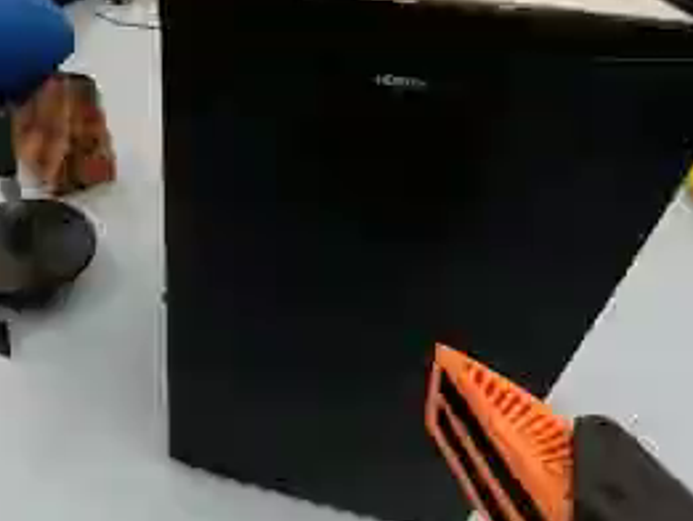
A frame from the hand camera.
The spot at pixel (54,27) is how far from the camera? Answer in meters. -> 0.873 m
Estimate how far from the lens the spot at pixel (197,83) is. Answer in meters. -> 0.572 m
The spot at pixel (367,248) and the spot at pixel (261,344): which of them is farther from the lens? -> the spot at pixel (261,344)
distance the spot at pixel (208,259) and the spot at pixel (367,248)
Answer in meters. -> 0.179 m
